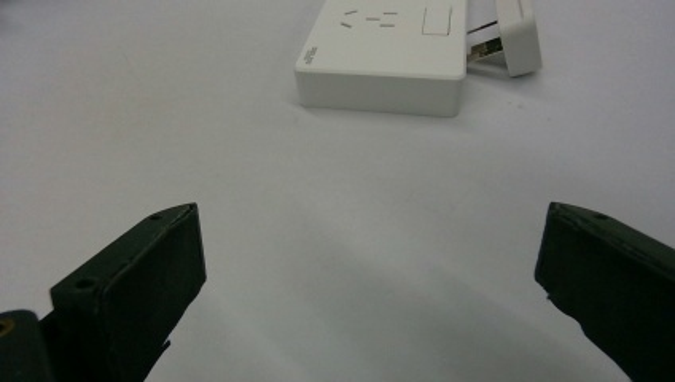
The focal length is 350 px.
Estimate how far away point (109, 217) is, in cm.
16.5
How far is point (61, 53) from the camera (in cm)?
26.5
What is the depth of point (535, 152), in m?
0.162
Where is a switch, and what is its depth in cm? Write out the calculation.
Position in the image: (441, 19)
Opposite edges: (424, 17), (449, 17)
Apparent span = 449 − 424 = 25 px
Actual span ≈ 1.4 cm
Distance = focal length × actual span / apparent span = 350 × 1.4 / 25 = 19.6 cm
